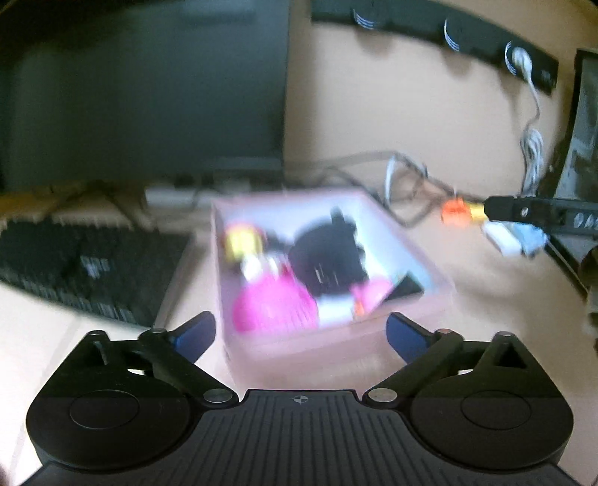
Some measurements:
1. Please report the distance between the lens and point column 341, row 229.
26.7 centimetres
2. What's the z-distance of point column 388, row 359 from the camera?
23.2 centimetres
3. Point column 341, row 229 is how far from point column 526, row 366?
21.4 centimetres
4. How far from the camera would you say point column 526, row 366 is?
6.4 centimetres
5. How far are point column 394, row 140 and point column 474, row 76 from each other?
20.4 centimetres
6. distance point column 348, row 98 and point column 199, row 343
41.8 centimetres
